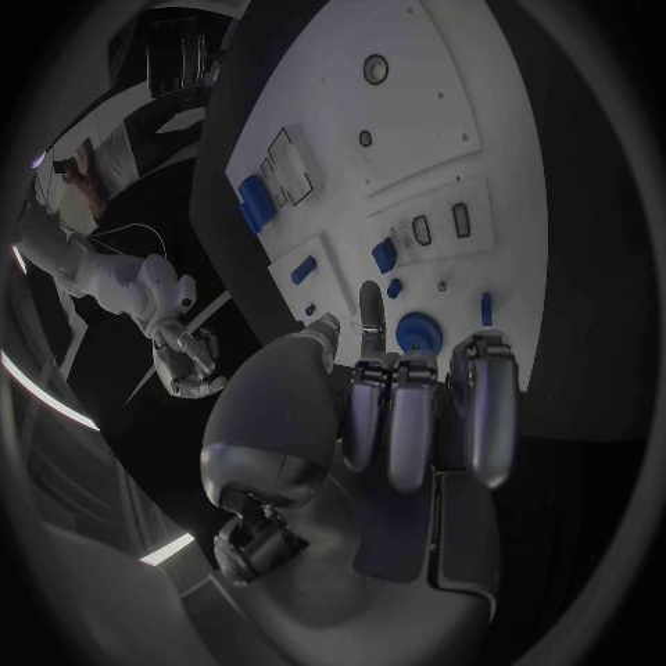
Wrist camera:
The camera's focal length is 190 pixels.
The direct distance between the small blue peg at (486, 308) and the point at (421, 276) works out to 72 mm.
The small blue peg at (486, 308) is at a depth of 138 mm.
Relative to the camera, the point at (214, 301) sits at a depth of 1206 mm.
